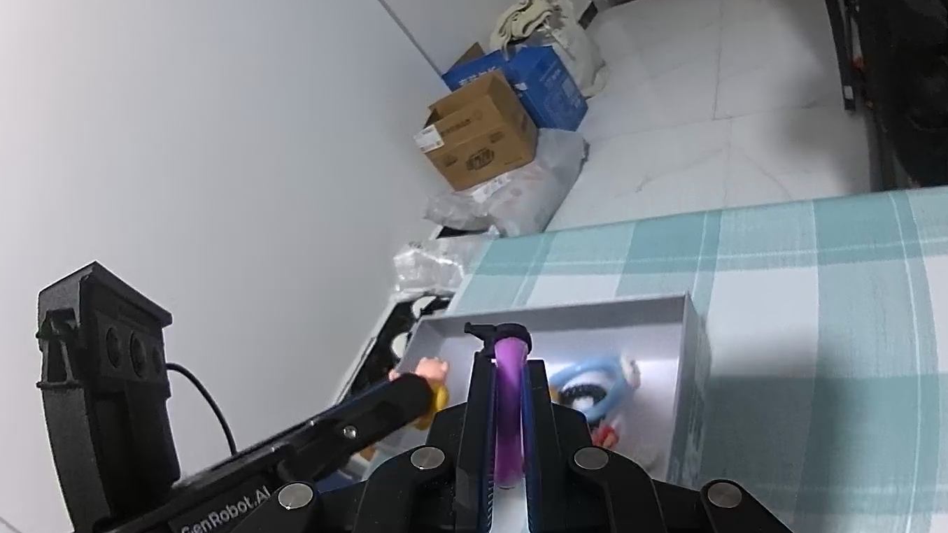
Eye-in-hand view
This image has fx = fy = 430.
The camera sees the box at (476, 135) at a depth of 1.072 m.
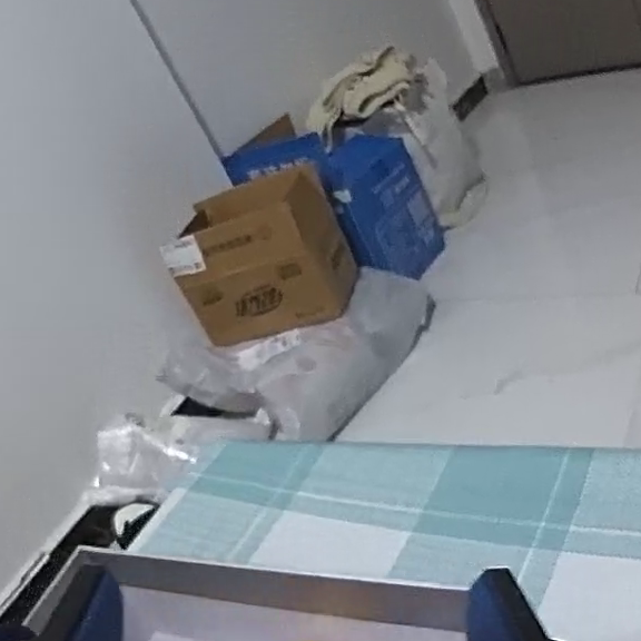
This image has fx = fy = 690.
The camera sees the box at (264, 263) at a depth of 1.092 m.
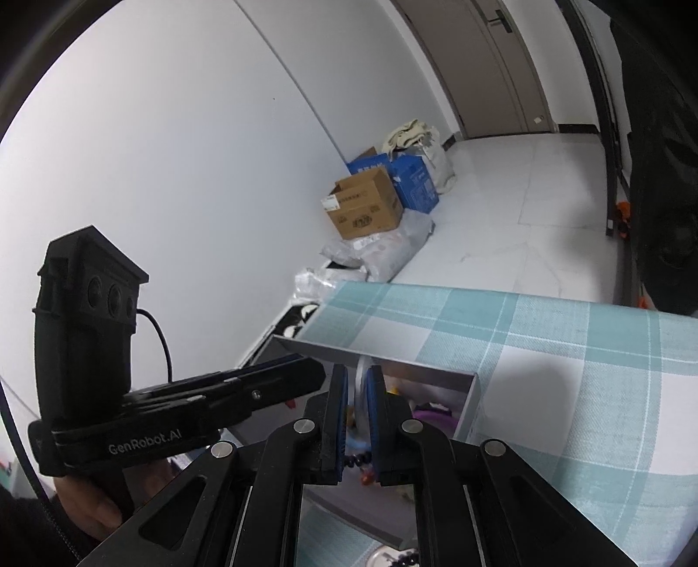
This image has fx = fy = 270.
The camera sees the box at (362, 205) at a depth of 0.989 m.
